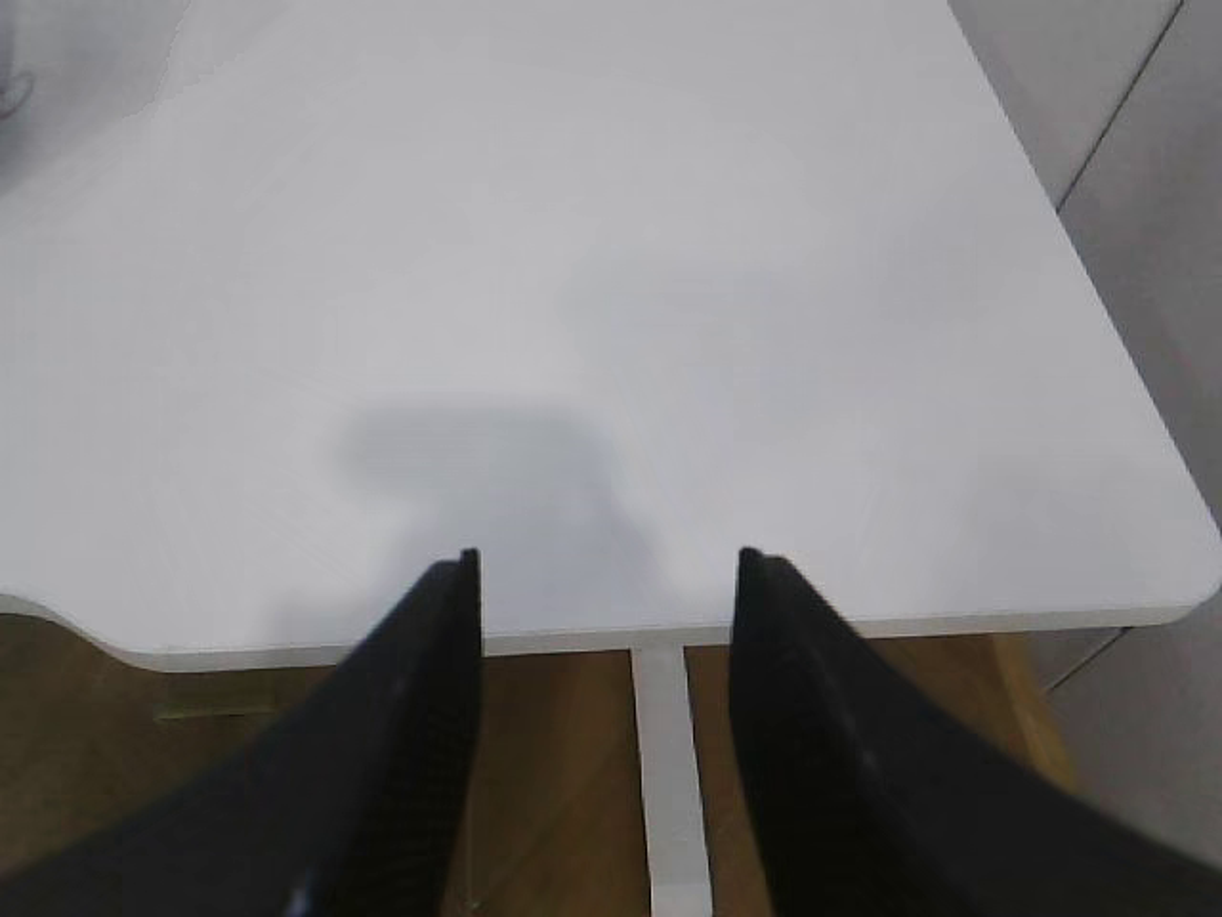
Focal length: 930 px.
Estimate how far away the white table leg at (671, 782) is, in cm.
104.4
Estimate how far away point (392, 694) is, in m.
0.09
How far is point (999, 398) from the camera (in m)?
0.40
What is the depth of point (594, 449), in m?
0.37
